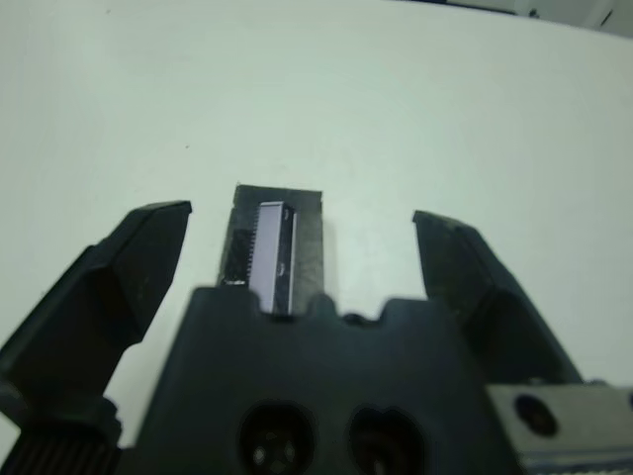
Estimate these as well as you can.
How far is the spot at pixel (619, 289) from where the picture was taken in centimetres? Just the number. 22.1
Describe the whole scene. A black gripper with two open fingers fills the lower part of the view. Beyond it is a mostly bare white surface with a dark patch, on which lies a narrow grey and black part with a row of fine teeth or pins along one side.
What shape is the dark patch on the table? The dark patch is roughly rectangular.
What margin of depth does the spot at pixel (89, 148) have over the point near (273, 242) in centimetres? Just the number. 7.6
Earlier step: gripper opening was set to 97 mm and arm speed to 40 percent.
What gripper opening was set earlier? 97 mm
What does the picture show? A dark robot gripper is over a white surface, with a slim grey and black part resting on a dark rectangular patch between its fingers.
